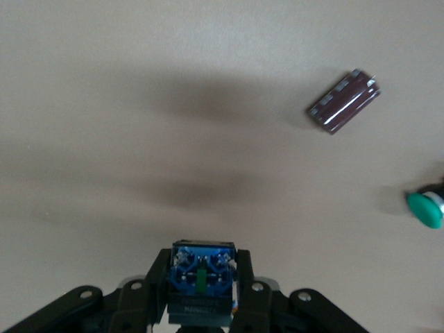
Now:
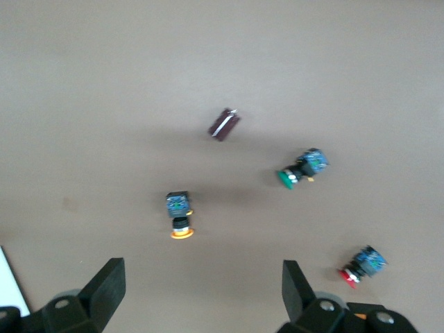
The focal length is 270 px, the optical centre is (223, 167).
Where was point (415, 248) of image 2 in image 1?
out of view
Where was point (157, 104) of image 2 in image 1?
[217, 46]
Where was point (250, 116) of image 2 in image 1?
[391, 90]
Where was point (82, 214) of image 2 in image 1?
[65, 227]
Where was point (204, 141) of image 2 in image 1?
[295, 127]
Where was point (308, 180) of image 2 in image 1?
out of view
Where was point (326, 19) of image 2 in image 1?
out of view
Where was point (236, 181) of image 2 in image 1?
[333, 200]
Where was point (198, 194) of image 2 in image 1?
[265, 214]
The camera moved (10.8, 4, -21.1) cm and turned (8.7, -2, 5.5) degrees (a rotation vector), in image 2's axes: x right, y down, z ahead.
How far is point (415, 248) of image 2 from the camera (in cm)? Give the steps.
In image 1: out of view, so can't triangulate
Depth ≈ 50.2 cm
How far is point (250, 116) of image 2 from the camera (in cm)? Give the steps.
In image 1: (391, 90)
Lens distortion: small
Corrected for the turn = (391, 90) rotated by (-8.7, 2, -5.5) degrees = (392, 116)
Disparity in x = 392 − 250 = 142 px
Pixels from centre = 392 − 223 = 169 px
Depth = (focal length × move right − pixels from centre × move ahead) ÷ disparity = (270 × 10.8 − 169 × (-21.1)) ÷ 142 = (2916 − (-3565.9)) ÷ 142 = 6481.9 ÷ 142 = 45.6 cm
